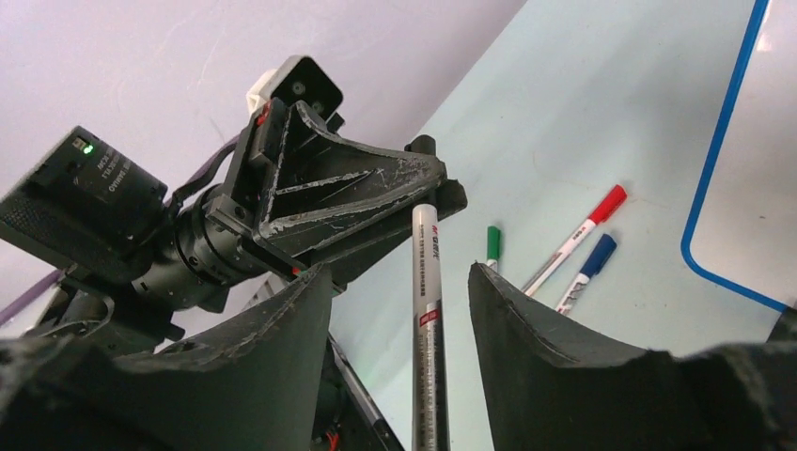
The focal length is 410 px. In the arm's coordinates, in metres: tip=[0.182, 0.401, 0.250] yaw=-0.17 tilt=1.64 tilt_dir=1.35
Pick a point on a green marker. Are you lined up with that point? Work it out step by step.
Green marker: pixel (493, 232)
Where the gripper would land if it went straight down: (607, 435)
Error right in the image: about -0.042 m
Error up in the image: about 0.205 m
Image right, in the arm's axes = (cos(yaw), sin(yaw)) = (cos(-0.17), sin(-0.17)) = (0.986, -0.169)
Image up, in the arm's axes = (-sin(yaw), cos(yaw)) = (0.169, 0.986)
Move = error right * image right + error up * image up = -0.042 * (0.986, -0.169) + 0.205 * (0.169, 0.986) = (-0.007, 0.209) m
New position = tip + move = (0.182, 0.401) + (-0.007, 0.209) = (0.175, 0.610) m
Length of the move = sqrt((-0.007)^2 + 0.209^2) = 0.209 m
Lined up (within 0.02 m)? 0.209 >= 0.02, so no
